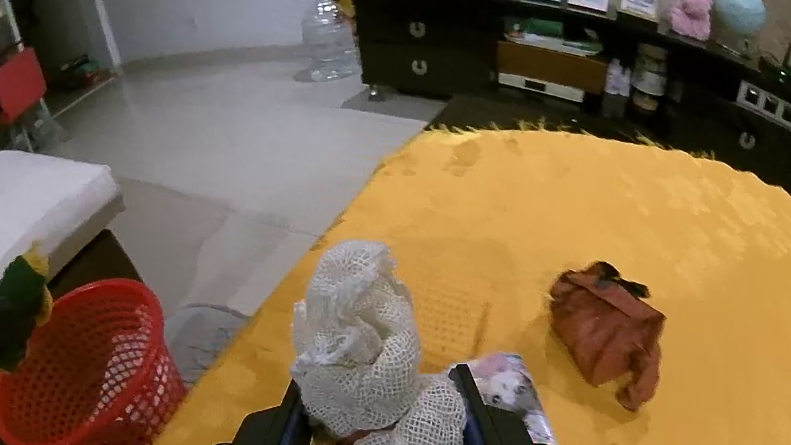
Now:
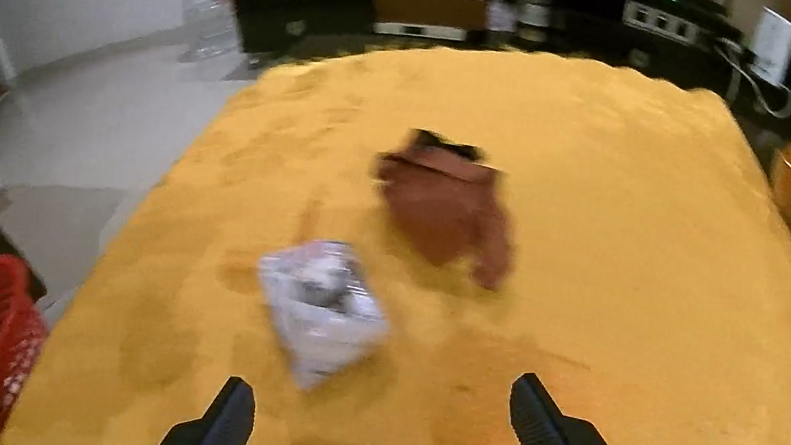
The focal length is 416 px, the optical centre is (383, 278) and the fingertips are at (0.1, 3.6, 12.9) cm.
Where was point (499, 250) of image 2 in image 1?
[649, 382]
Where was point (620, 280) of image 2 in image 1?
[727, 407]
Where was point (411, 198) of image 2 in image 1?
[583, 323]
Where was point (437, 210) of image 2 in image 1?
[606, 339]
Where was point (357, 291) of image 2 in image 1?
[535, 411]
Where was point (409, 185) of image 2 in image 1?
[583, 311]
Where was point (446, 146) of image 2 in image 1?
[620, 281]
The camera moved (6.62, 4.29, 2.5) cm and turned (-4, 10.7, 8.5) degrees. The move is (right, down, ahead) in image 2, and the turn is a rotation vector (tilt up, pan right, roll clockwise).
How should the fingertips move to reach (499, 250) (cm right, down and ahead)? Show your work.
Match in image 1: (649, 382)
Lens distortion: too large to triangulate
Depth by eye: about 22.9 cm
Right of the camera = (x - centre x) * depth / focal length = (499 - 383) * 22.9 / 416 = 6.4 cm
Down from the camera = (y - centre y) * depth / focal length = (250 - 278) * 22.9 / 416 = -1.5 cm
From the fingertips = (right, down, depth) - fingertips = (6.4, -1.5, 22.9) - (0.1, 3.6, 12.9) = (6.3, -5.1, 10.0) cm
Would closing now pinch that exact spot? no
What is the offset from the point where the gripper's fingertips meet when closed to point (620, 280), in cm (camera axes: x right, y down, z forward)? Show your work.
Match in image 1: (727, 407)
Lens distortion: too large to triangulate
Depth by eye: about 24.3 cm
Right of the camera: about 15.6 cm
Down from the camera: about 0.2 cm
From the fingertips = (right, down, depth) - fingertips = (15.6, 0.2, 24.3) - (0.1, 3.6, 12.9) = (15.5, -3.4, 11.4) cm
Would closing now pinch that exact spot? no
